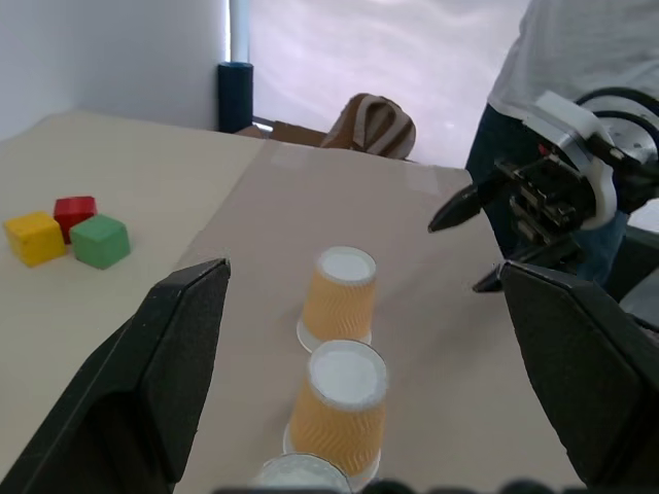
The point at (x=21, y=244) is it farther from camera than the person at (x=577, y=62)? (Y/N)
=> N
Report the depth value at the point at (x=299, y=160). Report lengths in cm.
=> About 74.9 centimetres
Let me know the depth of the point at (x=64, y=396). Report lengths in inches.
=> About 2.3 inches
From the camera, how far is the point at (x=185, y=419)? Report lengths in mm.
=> About 73 millimetres
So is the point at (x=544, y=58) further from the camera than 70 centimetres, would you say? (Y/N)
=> Y
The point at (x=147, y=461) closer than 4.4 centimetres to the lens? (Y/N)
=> N
